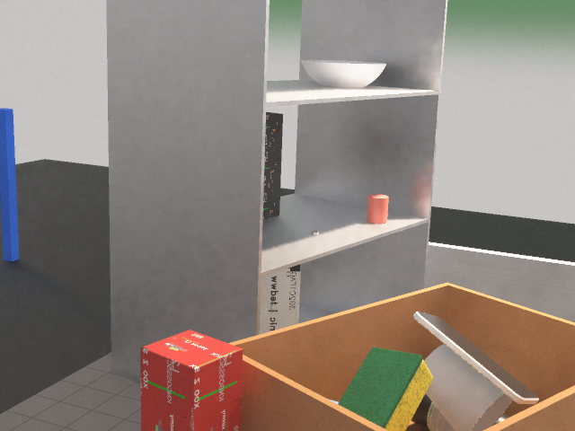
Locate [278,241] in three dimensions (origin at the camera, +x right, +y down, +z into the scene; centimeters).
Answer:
(-1.2, 3.8, 112.2)

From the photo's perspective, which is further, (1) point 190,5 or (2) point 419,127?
(2) point 419,127

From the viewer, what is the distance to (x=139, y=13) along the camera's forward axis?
102.8 centimetres

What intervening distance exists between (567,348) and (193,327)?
1.571ft

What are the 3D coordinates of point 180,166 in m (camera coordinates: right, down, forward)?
(-0.140, -0.064, 1.025)

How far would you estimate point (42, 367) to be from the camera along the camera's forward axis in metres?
2.655

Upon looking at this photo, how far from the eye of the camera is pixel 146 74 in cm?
103.7

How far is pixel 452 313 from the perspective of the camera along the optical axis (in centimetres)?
110.2

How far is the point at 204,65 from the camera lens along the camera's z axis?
3.185 feet

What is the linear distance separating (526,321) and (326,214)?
40.8 centimetres

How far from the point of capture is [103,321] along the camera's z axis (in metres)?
3.099

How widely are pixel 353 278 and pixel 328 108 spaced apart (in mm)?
308

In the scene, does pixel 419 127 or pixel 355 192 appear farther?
pixel 355 192

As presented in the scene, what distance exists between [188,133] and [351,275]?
524 millimetres

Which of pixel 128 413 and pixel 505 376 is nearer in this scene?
pixel 505 376

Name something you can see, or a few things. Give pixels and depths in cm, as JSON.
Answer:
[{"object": "phone", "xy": [477, 358], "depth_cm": 87.0}, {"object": "cylinder", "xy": [377, 208], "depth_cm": 124.8}]

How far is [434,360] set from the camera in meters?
0.919

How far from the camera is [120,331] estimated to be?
1156 millimetres
